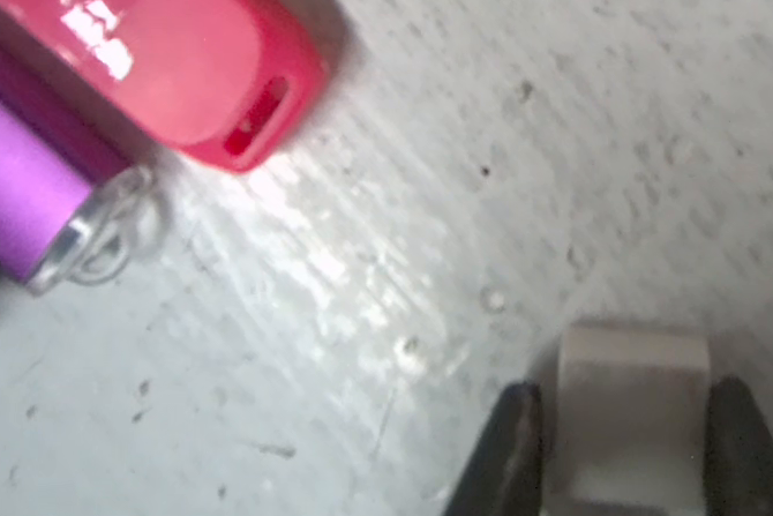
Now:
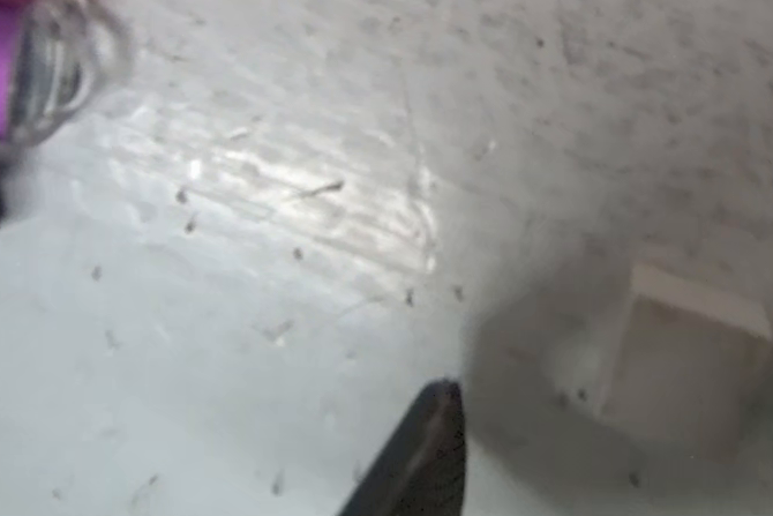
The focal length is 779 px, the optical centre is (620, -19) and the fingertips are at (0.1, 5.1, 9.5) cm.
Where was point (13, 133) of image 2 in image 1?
[30, 278]
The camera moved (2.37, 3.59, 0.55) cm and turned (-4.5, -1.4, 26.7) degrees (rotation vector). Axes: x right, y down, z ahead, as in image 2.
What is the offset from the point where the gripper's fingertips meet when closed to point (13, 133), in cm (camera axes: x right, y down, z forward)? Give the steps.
In image 1: (30, 278)
Lens distortion: small
Without the rotation = (30, 278) rotated by (4.5, 1.4, -26.7) degrees = (251, 422)
Disparity in y = 422 − 133 = 289 px
Pixels from centre = 422 − (-19) = 441 px
Depth = (focal length × move down − pixels from centre × move ahead) / disparity = (779 × 3.59 − 441 × 0.55) / 289 = (2796.61 − 242.55) / 289 = 2554.06 / 289 = 8.8 cm
Right of the camera = (x − centre x) × depth / focal length = (13 − 620) × 8.8 / 779 = -6.9 cm
Down from the camera = (y − centre y) × depth / focal length = (133 − (-19)) × 8.8 / 779 = 1.7 cm
From the fingertips = (right, down, depth) − fingertips = (-6.9, 1.7, 8.8) − (0.1, 5.1, 9.5) = (-7.0, -3.4, -0.7) cm
If I closed now, would that point be between the fingertips? no
